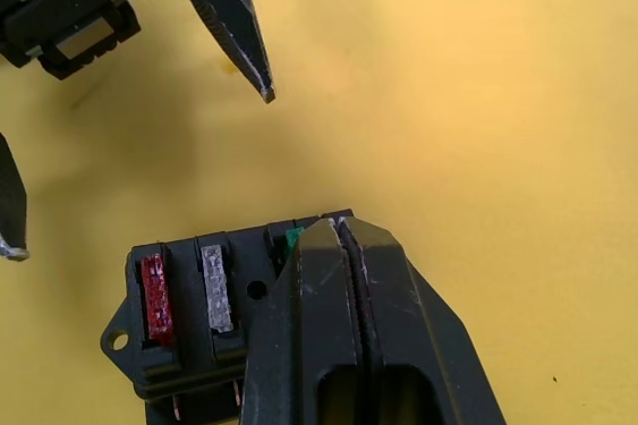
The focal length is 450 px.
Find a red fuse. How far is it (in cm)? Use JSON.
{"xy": [152, 264], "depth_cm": 11.3}
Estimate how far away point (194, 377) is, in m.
0.11
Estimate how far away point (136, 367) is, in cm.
10.6
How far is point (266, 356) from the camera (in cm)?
6.0
